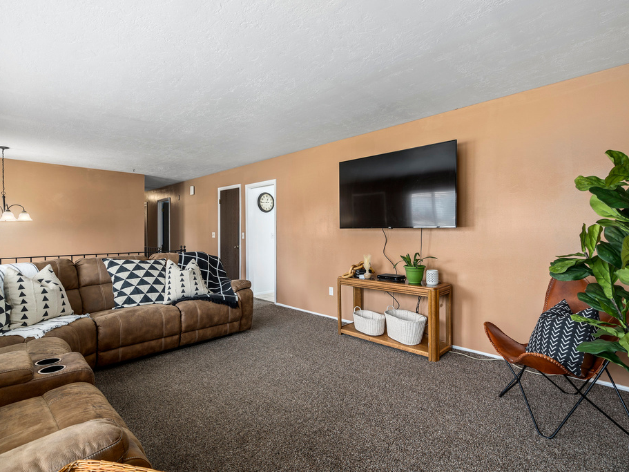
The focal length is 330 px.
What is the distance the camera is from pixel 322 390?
7.73 feet

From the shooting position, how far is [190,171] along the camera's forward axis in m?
6.24

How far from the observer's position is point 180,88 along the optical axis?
107 inches

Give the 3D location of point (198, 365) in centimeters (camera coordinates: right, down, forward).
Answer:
(-100, 111, 283)

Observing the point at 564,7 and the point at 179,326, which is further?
the point at 179,326

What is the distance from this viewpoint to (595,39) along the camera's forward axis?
2.02 meters

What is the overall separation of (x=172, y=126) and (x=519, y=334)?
4020 mm

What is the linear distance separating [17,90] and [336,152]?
3116 mm

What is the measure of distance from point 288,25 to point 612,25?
6.18 feet

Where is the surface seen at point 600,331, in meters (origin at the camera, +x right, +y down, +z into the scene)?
(1.52, 0.50, 1.71)

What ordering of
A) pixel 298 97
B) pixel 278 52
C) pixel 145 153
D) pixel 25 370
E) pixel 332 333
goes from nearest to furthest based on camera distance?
pixel 25 370 < pixel 278 52 < pixel 298 97 < pixel 332 333 < pixel 145 153

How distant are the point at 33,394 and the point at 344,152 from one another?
11.7 ft

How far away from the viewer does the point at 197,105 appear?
306cm

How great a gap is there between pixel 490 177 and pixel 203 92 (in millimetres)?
2630

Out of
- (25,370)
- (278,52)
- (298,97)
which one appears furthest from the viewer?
(298,97)

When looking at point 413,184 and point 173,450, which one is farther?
point 413,184

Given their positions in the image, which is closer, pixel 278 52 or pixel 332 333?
pixel 278 52

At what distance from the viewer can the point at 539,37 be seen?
6.56ft

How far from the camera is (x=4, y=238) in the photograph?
5287 mm

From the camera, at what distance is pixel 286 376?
8.49 ft

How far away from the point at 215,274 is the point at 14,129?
9.08ft

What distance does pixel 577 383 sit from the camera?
2408mm

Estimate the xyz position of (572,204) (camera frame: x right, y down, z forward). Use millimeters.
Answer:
(2010, -243, 2526)
